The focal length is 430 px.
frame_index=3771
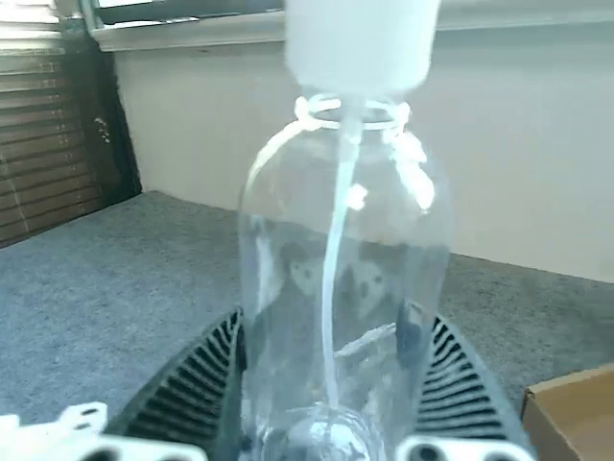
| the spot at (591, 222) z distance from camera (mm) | 425 |
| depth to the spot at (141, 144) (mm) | 804 |
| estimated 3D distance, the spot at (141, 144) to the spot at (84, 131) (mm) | 108 |
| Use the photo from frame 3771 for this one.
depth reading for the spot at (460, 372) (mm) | 128 |
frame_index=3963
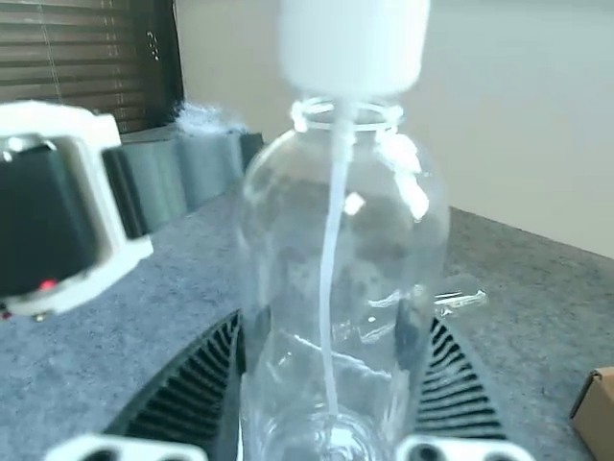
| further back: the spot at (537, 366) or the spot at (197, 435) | spot at (537, 366) |
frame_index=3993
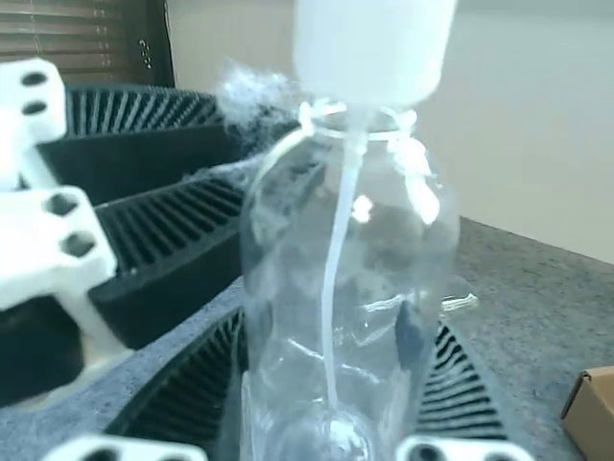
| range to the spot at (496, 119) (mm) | 445 |
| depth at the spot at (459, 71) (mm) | 451 |
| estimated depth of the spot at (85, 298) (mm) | 74 |
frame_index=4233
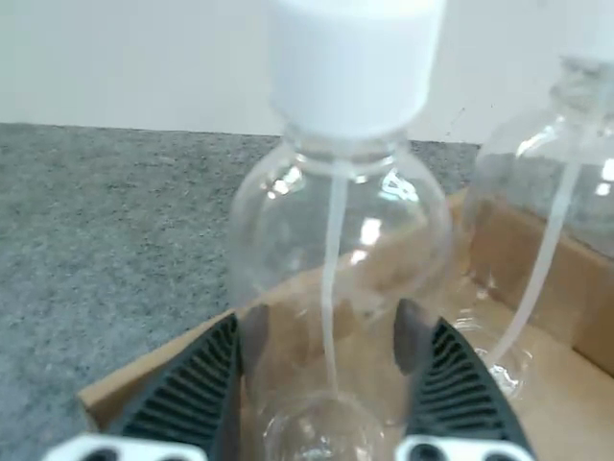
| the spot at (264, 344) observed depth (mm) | 118 |
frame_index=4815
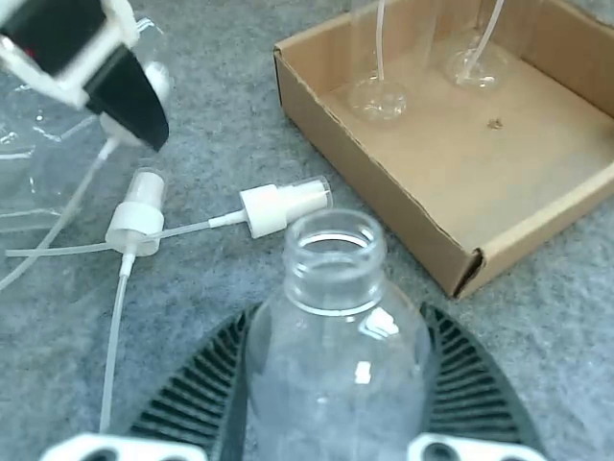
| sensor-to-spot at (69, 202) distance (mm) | 226 |
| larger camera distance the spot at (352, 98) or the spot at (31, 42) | spot at (352, 98) |
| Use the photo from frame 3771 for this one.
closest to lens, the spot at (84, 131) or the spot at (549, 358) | spot at (549, 358) |
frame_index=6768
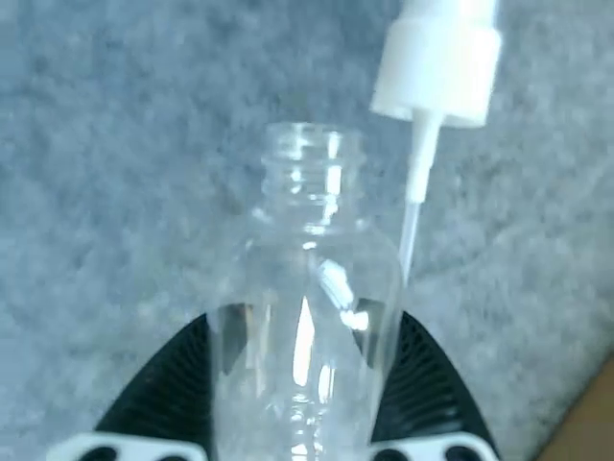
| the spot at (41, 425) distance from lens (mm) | 168 |
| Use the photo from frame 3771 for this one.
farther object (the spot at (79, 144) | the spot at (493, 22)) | spot at (79, 144) |
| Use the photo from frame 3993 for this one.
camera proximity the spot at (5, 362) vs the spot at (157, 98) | spot at (5, 362) |
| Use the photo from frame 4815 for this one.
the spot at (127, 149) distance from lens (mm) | 246 |
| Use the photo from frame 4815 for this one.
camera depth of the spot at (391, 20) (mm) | 254 |
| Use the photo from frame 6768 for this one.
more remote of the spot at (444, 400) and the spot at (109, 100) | spot at (109, 100) |
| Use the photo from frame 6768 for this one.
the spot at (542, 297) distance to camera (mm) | 164 |
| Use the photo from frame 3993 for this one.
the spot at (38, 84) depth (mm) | 99 |
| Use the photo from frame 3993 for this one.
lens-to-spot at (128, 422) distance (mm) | 76 |
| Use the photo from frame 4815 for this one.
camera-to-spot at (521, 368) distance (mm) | 173 |
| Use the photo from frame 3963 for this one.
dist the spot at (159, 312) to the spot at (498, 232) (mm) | 340 |
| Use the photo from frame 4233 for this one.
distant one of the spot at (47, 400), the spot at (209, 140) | spot at (209, 140) |
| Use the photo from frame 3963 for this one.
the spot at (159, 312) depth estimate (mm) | 331 |
